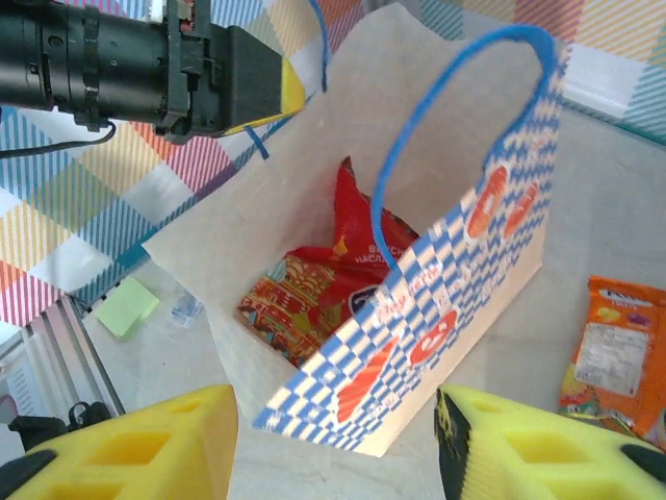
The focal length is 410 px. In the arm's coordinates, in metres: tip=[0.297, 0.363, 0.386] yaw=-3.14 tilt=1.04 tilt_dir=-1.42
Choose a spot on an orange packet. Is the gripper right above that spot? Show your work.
Orange packet: pixel (614, 385)
Going straight down, the gripper lands at: (426, 484)
Gap right in the picture ~ 0.179 m
Gap up in the picture ~ 0.074 m
Picture right, in the arm's axes = (cos(yaw), sin(yaw)) = (cos(-3.14), sin(-3.14)) = (-1.000, -0.002)
Picture up, in the arm's axes = (-sin(yaw), cos(yaw)) = (0.002, -1.000)
Move = gap right * picture right + gap up * picture up = 0.179 * (-1.000, -0.002) + 0.074 * (0.002, -1.000) = (-0.179, -0.074) m
Target = tip + move = (0.297, 0.363) + (-0.179, -0.074) = (0.118, 0.289) m
Length of the move = sqrt((-0.179)**2 + (-0.074)**2) = 0.194 m
Lined up (within 0.02 m)? 0.194 >= 0.02, so no
